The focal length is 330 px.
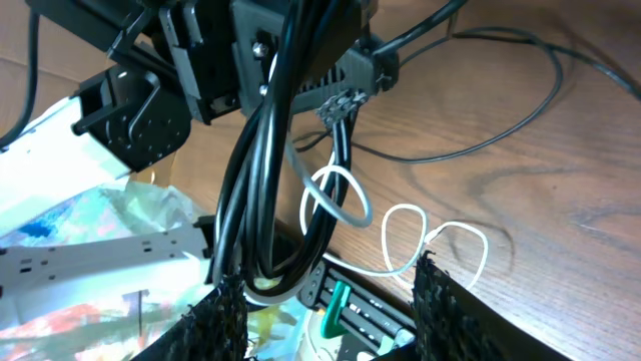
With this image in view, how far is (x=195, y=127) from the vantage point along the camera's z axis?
0.866 metres

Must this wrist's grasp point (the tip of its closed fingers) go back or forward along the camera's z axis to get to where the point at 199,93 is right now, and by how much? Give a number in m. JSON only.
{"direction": "forward", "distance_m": 0.075}

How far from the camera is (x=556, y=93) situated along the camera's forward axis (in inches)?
12.78

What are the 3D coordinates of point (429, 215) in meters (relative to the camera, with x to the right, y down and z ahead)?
(0.136, 0.044, 0.394)

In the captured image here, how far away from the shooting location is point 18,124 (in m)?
0.235

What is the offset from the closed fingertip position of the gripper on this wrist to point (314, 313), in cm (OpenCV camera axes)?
(-0.3, 16.6, 38.9)

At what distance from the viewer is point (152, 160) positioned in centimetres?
25.5

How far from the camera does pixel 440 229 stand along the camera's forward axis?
38.2cm

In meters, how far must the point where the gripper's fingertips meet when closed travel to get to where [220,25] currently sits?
0.134

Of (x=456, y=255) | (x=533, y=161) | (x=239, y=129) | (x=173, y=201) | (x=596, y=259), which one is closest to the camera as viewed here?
(x=596, y=259)

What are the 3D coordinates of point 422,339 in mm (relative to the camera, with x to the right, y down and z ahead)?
(23, 36, 72)

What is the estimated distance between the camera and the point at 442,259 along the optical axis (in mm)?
375

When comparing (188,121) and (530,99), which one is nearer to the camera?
(188,121)

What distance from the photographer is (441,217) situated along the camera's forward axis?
1.260 feet

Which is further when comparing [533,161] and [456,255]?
[456,255]

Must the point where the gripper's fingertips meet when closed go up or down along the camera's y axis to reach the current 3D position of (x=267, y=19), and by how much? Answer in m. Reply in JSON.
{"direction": "up", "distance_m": 0.106}

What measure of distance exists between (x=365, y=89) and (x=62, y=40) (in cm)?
84.1

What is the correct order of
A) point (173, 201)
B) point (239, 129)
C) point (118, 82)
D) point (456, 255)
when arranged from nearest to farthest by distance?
point (118, 82)
point (456, 255)
point (239, 129)
point (173, 201)

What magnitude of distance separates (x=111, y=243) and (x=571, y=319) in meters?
0.465

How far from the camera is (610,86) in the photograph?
0.974 feet

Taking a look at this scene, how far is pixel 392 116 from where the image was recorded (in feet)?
1.486

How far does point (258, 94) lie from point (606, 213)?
316 millimetres

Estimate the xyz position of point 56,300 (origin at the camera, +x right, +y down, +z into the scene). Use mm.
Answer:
(-244, 114, 301)

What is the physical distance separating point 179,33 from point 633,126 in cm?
36.6

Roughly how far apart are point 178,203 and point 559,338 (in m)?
0.936

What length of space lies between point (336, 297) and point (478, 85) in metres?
0.316

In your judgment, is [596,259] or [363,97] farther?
[596,259]
